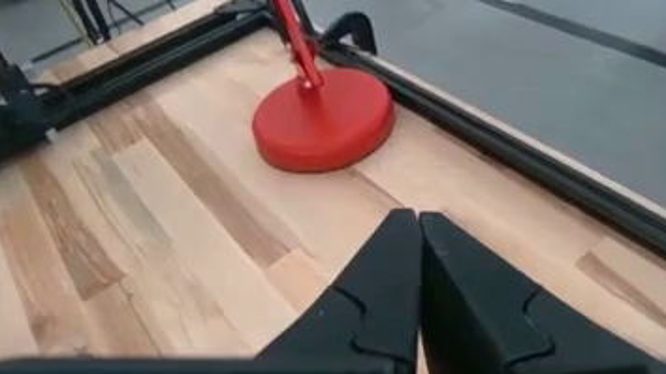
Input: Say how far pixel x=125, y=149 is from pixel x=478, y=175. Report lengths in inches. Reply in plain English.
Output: Somewhere around 15.2 inches.
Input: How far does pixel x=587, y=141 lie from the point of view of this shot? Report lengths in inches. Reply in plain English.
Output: About 70.2 inches.
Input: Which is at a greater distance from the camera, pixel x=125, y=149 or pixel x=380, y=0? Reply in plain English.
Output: That's pixel x=380, y=0.
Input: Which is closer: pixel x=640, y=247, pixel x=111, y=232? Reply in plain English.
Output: Pixel x=640, y=247.
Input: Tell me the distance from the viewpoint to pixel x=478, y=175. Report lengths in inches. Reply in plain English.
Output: It's about 21.3 inches away.
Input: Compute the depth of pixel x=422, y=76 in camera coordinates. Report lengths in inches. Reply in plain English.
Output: Somewhere near 86.3 inches.
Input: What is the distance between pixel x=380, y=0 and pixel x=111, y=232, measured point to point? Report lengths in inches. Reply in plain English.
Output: I'd say 90.9 inches.
